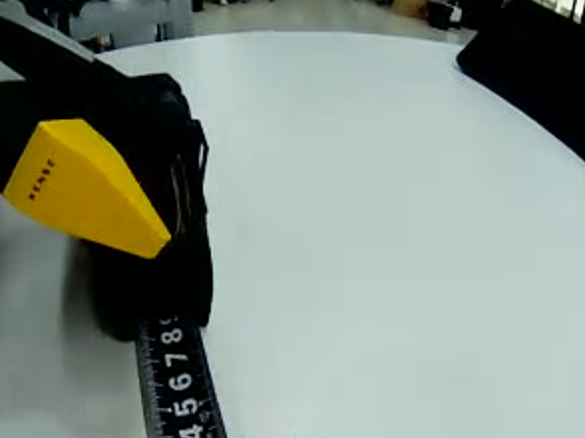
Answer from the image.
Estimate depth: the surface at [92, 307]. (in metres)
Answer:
0.161m
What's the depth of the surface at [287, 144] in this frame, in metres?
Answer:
0.271m
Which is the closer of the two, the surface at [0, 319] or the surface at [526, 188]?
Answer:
The surface at [0, 319]
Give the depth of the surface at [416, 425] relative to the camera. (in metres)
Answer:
0.135m
